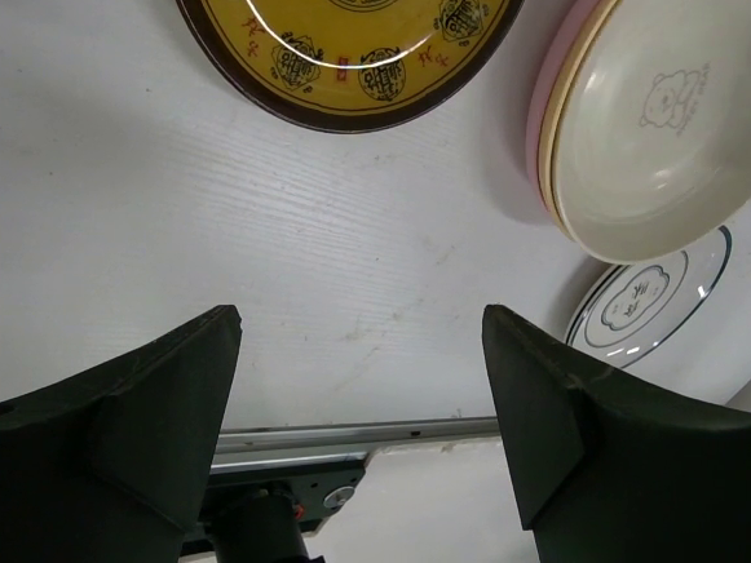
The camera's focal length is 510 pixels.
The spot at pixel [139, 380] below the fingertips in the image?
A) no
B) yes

B

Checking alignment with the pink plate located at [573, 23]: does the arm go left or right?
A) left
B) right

B

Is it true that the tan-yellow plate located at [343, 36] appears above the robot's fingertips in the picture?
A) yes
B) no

A

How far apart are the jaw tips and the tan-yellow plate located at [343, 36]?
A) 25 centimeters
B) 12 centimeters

B

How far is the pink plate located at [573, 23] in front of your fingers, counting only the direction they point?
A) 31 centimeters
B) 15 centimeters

B

